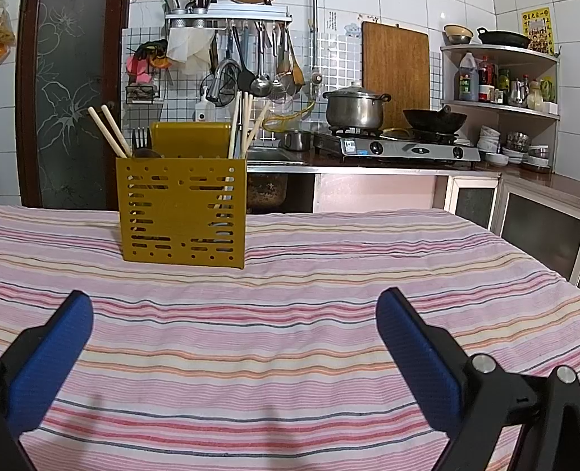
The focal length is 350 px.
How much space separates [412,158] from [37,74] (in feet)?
6.116

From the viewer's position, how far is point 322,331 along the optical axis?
295 millimetres

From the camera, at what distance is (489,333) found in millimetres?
278

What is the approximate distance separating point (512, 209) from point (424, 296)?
131.1 centimetres

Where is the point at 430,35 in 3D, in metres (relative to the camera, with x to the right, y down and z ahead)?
(0.878, -1.112, 1.662)

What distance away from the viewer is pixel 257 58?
144.4cm

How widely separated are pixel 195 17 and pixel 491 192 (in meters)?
1.571

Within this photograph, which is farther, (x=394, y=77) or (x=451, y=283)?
(x=394, y=77)

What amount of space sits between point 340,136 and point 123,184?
106.4 centimetres

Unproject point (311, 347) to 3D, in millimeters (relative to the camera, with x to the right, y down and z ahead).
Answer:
(20, 91, 273)

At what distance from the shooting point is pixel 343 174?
1.218 metres

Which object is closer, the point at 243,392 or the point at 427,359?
the point at 427,359

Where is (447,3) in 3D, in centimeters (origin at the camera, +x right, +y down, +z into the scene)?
(104.2, -134.8, 161.4)

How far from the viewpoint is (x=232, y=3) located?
53.98 inches

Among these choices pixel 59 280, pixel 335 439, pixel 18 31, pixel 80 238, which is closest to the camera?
pixel 335 439

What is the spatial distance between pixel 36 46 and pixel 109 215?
1535 mm

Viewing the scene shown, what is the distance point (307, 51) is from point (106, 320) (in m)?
1.626

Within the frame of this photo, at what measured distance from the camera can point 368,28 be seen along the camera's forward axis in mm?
1561

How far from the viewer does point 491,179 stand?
4.496ft

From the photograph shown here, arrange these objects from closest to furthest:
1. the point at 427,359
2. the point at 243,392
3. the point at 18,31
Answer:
the point at 427,359
the point at 243,392
the point at 18,31

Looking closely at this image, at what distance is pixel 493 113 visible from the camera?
1836mm

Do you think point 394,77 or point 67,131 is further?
point 394,77

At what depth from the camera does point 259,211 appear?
1.286 meters
